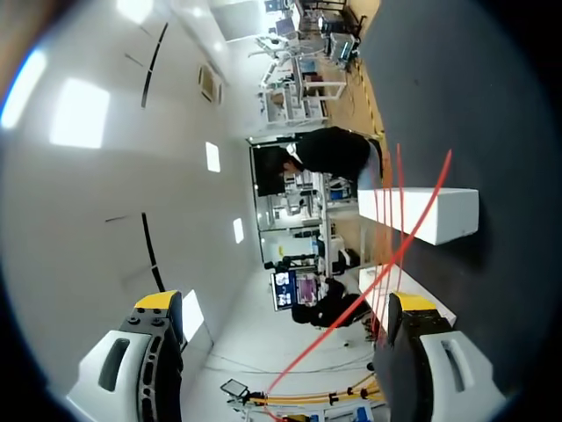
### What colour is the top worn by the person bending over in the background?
Black

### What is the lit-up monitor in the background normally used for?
It is used for displaying images or information from a computer.

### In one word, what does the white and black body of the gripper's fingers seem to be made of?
Plastic

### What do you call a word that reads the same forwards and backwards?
A palindrome

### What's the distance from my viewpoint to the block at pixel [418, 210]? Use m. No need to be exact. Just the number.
0.2

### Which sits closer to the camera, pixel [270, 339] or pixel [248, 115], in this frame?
pixel [270, 339]

